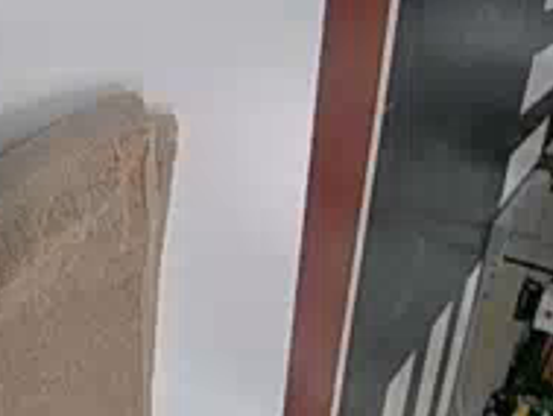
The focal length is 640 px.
Does the towel seen at column 33, row 347 or the spot at pixel column 144, row 312 sit farther from the camera?
Answer: The spot at pixel column 144, row 312.
Any idea how far the towel seen at column 33, row 347 is from the spot at pixel column 472, row 408? A rough figure will do.
Answer: 9.2m.
Guess how far the spot at pixel column 472, row 408 is from the lens. A rough figure will do.
Answer: 8.7m.
what is distance of the spot at pixel column 449, row 227 to the camera
A rough figure will do.
Answer: 5.1m.
